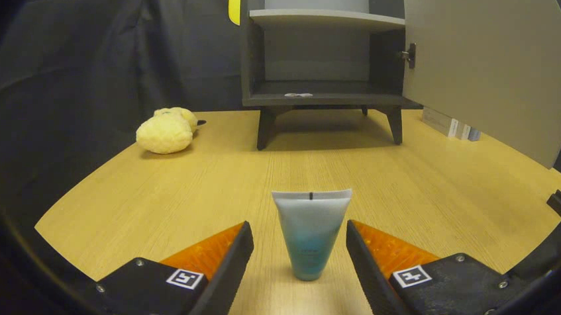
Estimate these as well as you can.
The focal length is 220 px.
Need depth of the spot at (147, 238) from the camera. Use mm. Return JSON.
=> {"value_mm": 231}
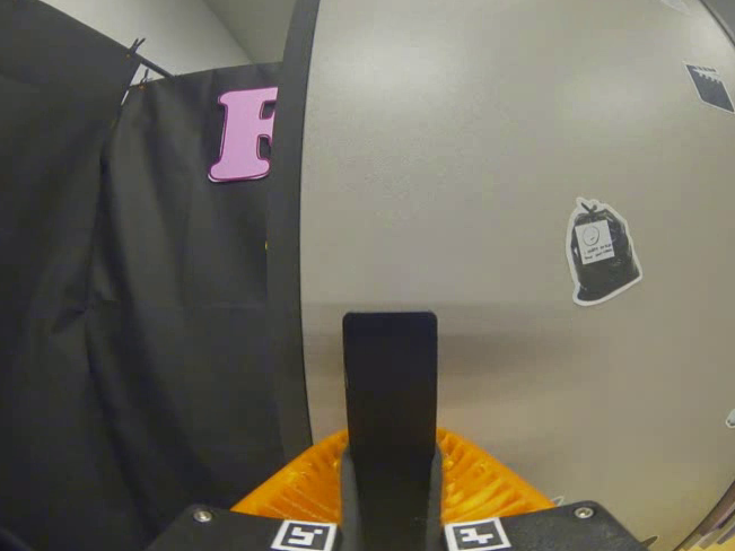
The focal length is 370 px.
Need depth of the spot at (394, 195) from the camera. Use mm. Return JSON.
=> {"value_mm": 148}
